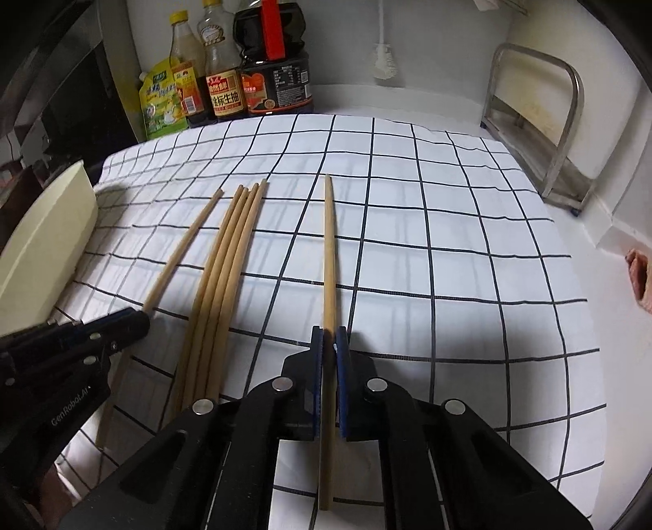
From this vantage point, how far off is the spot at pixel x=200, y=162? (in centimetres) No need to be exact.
approximately 26 centimetres
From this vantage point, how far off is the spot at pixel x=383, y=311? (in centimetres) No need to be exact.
approximately 14 centimetres
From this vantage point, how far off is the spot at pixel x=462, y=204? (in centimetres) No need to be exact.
approximately 18 centimetres
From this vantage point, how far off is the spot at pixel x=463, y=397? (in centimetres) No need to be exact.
approximately 11 centimetres
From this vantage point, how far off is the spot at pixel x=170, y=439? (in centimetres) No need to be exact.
approximately 5 centimetres
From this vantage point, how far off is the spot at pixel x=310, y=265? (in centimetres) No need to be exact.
approximately 16 centimetres
